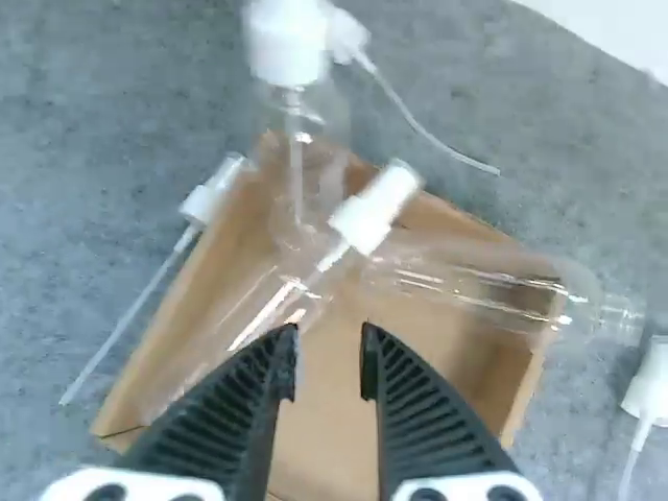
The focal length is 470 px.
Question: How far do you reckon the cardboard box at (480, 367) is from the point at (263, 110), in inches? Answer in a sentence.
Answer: The segment joining the cardboard box at (480, 367) and the point at (263, 110) has a length of 7.1 inches.

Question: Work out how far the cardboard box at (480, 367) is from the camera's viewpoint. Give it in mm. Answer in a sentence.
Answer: The range from the camera to the cardboard box at (480, 367) is 239 millimetres.

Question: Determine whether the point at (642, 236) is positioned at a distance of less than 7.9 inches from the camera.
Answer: No.

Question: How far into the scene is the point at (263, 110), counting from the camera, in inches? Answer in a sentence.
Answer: Looking through the camera, the point at (263, 110) is about 10.2 inches away.

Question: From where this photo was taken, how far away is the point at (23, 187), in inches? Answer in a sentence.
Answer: Relative to the camera, the point at (23, 187) sits at a depth of 9.6 inches.

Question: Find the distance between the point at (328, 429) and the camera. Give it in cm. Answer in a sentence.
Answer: The distance from the camera to the point at (328, 429) is 23.1 centimetres.

